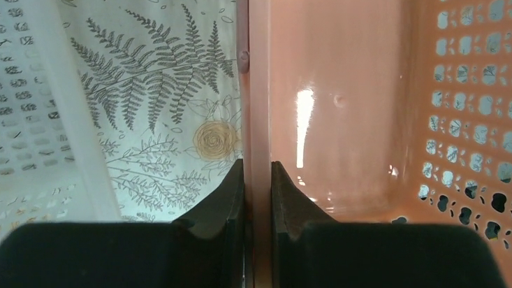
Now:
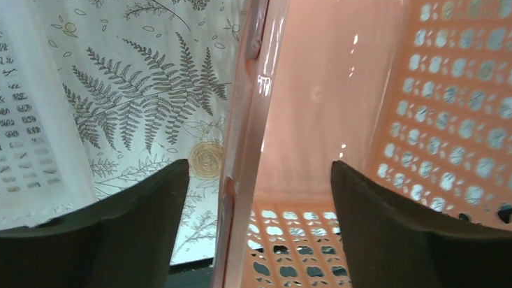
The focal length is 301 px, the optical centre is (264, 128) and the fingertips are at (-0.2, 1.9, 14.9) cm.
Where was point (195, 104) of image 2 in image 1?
[201, 81]
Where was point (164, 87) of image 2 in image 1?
[169, 62]
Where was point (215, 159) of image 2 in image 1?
[221, 140]
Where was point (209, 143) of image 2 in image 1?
[215, 123]
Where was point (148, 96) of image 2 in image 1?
[152, 72]
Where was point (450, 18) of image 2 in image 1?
out of view
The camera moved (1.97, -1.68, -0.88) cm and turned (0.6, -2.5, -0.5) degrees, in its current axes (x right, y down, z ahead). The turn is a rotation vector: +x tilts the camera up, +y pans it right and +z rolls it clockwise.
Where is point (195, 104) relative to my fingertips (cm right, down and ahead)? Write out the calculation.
Match in image 1: (201, 81)
Lens distortion: small
With the camera's turn undone = (201, 81) rotated by (-0.6, 2.5, 0.5) degrees = (215, 84)
Shift in x = 215 - 195 = 20 px
Pixels from centre = 215 - 264 = -49 px
Depth = (focal length · move right - pixels from centre · move ahead) / shift = (301 · 1.97 - (-49) · (-0.88)) / 20 = (592.97 - 43.12) / 20 = 549.85 / 20 = 27.5 cm
Right of the camera = (x - centre x) · depth / focal length = (195 - 264) · 27.5 / 301 = -6.3 cm
Down from the camera = (y - centre y) · depth / focal length = (104 - 128) · 27.5 / 301 = -2.2 cm
From the fingertips = (right, down, depth) - fingertips = (-6.3, -2.2, 27.5) - (-0.2, 1.9, 14.9) = (-6.1, -4.1, 12.6) cm
Between the fingers? no
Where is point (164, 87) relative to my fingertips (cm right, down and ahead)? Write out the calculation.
Match in image 1: (169, 62)
Lens distortion: small
With the camera's turn undone = (169, 62) rotated by (-0.6, 2.5, 0.5) degrees = (184, 65)
Shift in y = 65 - 87 = -22 px
Pixels from centre = 65 - 128 = -63 px
Depth = (focal length · move down - pixels from centre · move ahead) / shift = (301 · (-1.68) - (-63) · (-0.88)) / (-22) = (-505.68 - 55.44) / (-22) = -561.12 / (-22) = 25.5 cm
Right of the camera = (x - centre x) · depth / focal length = (164 - 264) · 25.5 / 301 = -8.5 cm
Down from the camera = (y - centre y) · depth / focal length = (87 - 128) · 25.5 / 301 = -3.5 cm
From the fingertips = (right, down, depth) - fingertips = (-8.5, -3.5, 25.5) - (-0.2, 1.9, 14.9) = (-8.3, -5.4, 10.6) cm
Between the fingers? no
